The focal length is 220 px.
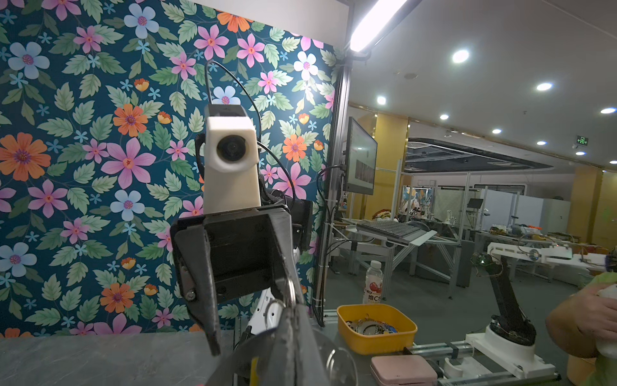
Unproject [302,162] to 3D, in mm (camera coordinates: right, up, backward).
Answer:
(21, 109, -769)

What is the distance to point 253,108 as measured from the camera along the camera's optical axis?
0.71 meters

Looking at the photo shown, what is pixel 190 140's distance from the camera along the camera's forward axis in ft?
2.23

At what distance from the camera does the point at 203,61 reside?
0.67 m

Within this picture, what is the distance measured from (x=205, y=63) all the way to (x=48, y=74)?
1.342ft

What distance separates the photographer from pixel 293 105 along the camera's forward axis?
2.447ft

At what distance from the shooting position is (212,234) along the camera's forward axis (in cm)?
18.0

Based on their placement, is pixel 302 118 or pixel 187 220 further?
pixel 302 118

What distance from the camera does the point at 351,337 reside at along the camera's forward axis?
63.6 cm

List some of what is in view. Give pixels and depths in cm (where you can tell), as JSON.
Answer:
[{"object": "yellow bin", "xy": [376, 329]}, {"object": "pink case", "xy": [404, 369], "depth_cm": 56.3}]

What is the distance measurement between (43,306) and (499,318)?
1373 mm

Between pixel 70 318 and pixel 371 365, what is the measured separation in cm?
87.2

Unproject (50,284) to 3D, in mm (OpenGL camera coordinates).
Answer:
(-703, -238, -615)

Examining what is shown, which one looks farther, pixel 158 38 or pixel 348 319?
pixel 348 319

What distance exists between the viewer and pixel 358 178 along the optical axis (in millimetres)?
717

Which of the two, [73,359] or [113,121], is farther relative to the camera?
[113,121]

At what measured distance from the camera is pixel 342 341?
0.68m

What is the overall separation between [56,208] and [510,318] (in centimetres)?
136.9
